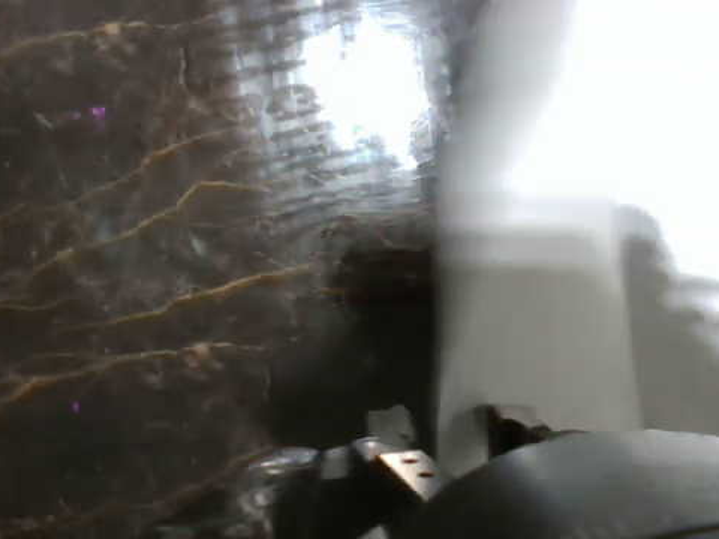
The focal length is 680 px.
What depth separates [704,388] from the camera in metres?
0.283

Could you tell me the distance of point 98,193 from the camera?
0.304 meters

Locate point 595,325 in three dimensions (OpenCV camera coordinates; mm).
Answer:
(96, 23, 281)

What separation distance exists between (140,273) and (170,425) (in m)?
0.074

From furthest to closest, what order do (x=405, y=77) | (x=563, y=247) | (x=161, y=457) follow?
(x=161, y=457), (x=405, y=77), (x=563, y=247)

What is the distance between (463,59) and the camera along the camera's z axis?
0.971ft

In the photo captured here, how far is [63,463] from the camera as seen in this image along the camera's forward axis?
0.322 meters

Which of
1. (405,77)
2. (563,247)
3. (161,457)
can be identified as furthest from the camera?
(161,457)

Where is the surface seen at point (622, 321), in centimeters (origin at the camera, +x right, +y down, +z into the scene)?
(10.6, 2.1, 28.0)

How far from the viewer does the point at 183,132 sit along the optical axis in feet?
0.987

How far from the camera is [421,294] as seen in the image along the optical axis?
1.015ft

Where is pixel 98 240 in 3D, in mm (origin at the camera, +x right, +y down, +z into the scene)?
(-120, -13, 307)

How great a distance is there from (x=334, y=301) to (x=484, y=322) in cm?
6.9

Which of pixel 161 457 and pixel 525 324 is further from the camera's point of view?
pixel 161 457

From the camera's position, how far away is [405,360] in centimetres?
31.4

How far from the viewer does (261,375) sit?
316 mm

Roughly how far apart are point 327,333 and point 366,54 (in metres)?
0.125

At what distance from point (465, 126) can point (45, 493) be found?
0.860 feet

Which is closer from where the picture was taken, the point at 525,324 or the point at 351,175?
the point at 525,324

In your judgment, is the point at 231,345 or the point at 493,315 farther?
the point at 231,345

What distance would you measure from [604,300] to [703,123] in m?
0.077

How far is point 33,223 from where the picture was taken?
30.6cm

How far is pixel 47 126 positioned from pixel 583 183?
23.2cm
